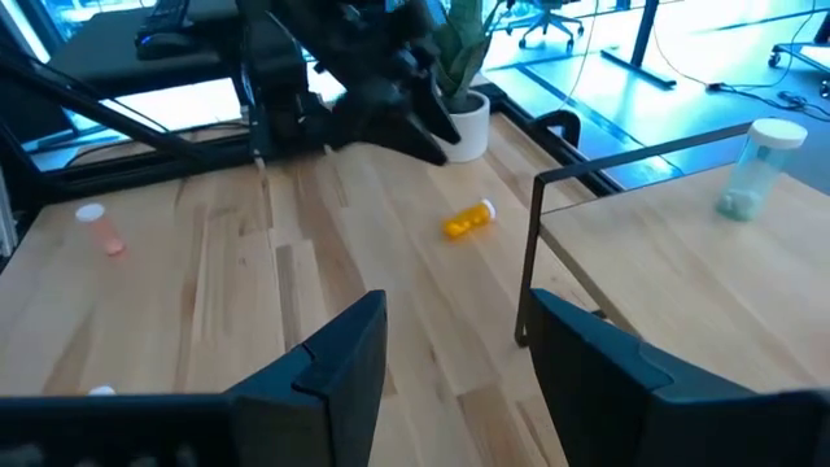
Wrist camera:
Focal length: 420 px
Query: How far are the tips of the gripper jaws from the orange bottle at <476, 215>?
Result: approximately 0.405 m
Query: Is the white cap at <776, 134> located at the right of the gripper, in this picture? (yes/no)
Result: yes
Query: Estimate depth: the white cap at <776, 134>.
Result: approximately 0.241 m
